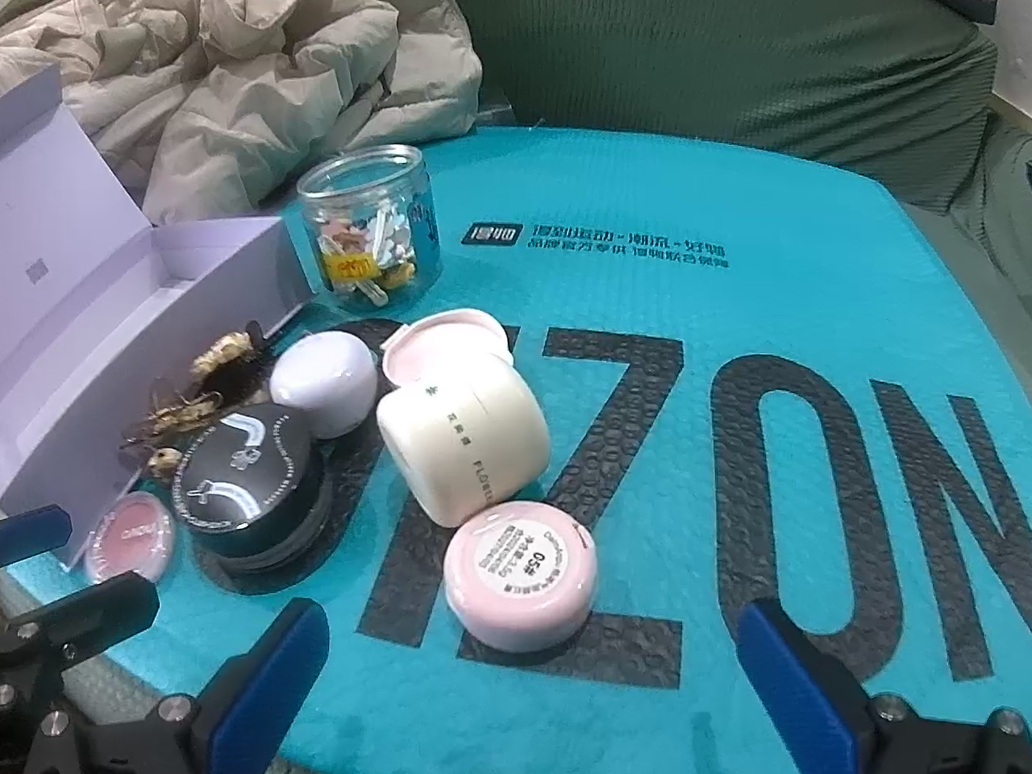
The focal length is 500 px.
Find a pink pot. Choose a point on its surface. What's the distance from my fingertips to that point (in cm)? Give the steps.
Where the fingertips would meet: at (537, 590), depth ≈ 12.9 cm
Pink pot: at (520, 573), depth ≈ 15.6 cm
Forward = object depth - fingertip depth = 15.6 - 12.9 = 2.7 cm
Right of the fingertips ≈ -0.5 cm
Down from the fingertips ≈ 0.2 cm
Straight-line distance = √(forward² + right² + down²) = √(2.7² + (-0.5)² + 0.2²) = 2.8 cm
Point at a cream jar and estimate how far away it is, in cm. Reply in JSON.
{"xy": [468, 444], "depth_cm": 16.3}
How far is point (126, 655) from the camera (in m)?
0.150
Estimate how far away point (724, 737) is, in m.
0.135
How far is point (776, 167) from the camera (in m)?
0.449
